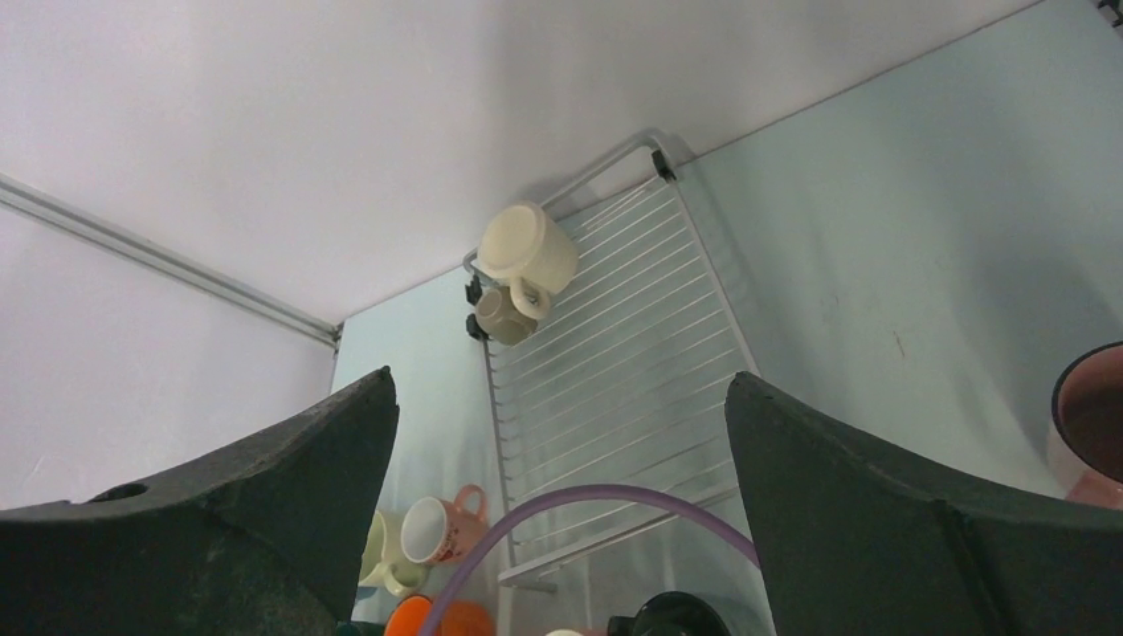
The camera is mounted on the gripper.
<question>Roughly how long would you say the pink patterned mug at (442,526) is? Round it.</question>
<answer>about 9 centimeters</answer>
<question>what is distance between the pink patterned mug at (442,526) and the cream mug at (387,570)
Round it.</question>
<answer>about 9 centimeters</answer>
<question>What's the pink patterned mug at (442,526)'s width? Round it.</question>
<answer>about 7 centimeters</answer>
<question>How much distance separates the camera from the cream mug at (387,570)? Round it.</question>
<answer>about 64 centimeters</answer>
